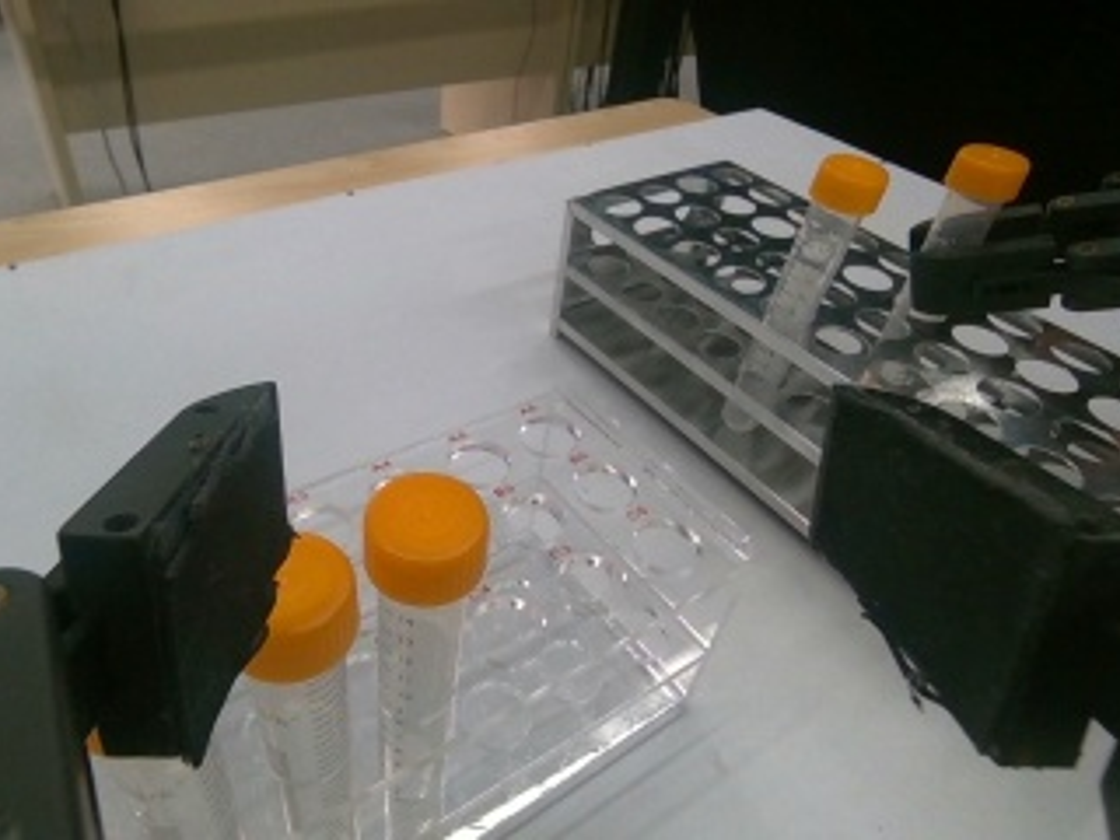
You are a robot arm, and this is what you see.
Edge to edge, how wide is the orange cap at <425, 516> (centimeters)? approximately 2.0 centimeters
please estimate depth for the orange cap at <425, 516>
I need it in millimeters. approximately 125 millimeters
